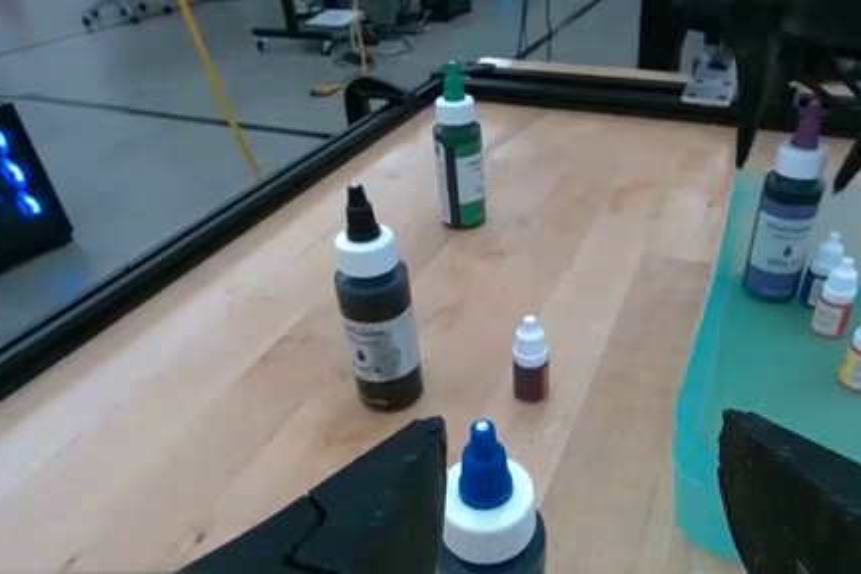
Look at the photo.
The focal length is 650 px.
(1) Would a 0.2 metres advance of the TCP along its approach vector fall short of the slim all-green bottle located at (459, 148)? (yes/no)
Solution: yes
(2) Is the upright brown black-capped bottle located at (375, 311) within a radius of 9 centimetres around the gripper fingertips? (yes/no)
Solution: no
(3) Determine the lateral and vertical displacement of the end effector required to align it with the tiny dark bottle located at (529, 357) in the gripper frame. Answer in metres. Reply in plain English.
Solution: The in-plane displacement from the gripper axis to the tiny dark bottle located at (529, 357) amounts to 0.005 metres left and 0.080 metres down.
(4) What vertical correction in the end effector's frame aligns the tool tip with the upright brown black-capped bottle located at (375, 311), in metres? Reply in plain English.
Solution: The up/down offset of the upright brown black-capped bottle located at (375, 311) from the tool axis, in the end effector's frame, is 0.049 metres down.
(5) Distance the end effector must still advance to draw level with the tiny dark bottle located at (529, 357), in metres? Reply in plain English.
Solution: The fingertips would draw level with the tiny dark bottle located at (529, 357) after a forward move of 0.217 metres.
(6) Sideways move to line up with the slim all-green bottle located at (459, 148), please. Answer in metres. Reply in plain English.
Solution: The side offset from the fingertips to the slim all-green bottle located at (459, 148) works out to 0.054 metres left.
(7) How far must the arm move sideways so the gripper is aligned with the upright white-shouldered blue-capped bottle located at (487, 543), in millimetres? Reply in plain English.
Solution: Centering the tool tip on the upright white-shouldered blue-capped bottle located at (487, 543) calls for a sideways translation of 19 millimetres left.
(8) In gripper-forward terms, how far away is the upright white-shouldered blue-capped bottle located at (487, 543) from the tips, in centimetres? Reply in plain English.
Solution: For the fingertips to be even with the upright white-shouldered blue-capped bottle located at (487, 543), the arm must advance 5.1 centimetres.
